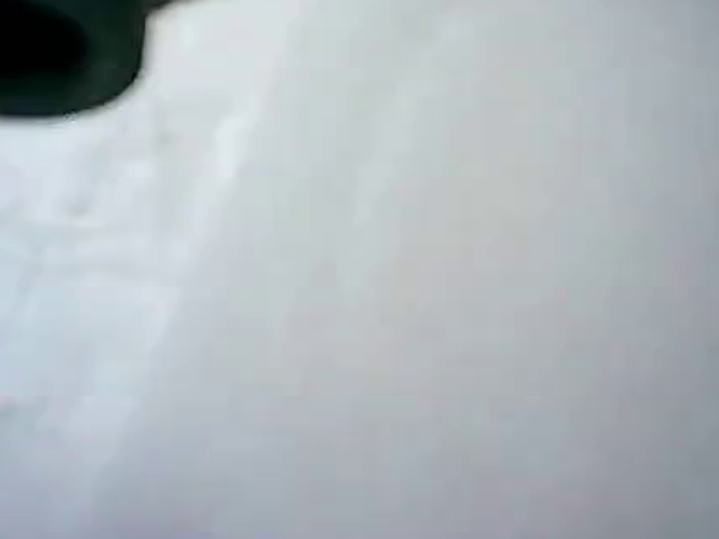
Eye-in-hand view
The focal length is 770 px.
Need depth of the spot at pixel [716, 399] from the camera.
about 22.4cm
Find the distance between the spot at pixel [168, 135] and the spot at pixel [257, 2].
about 4.2cm
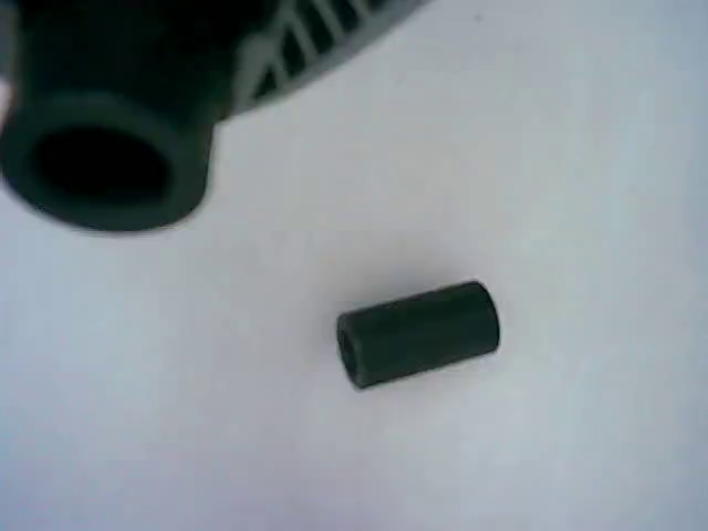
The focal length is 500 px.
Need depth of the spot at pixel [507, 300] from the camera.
about 23.8cm
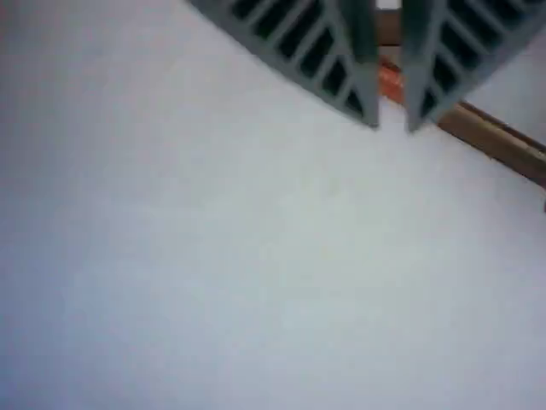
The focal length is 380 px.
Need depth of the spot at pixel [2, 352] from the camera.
about 20.8cm
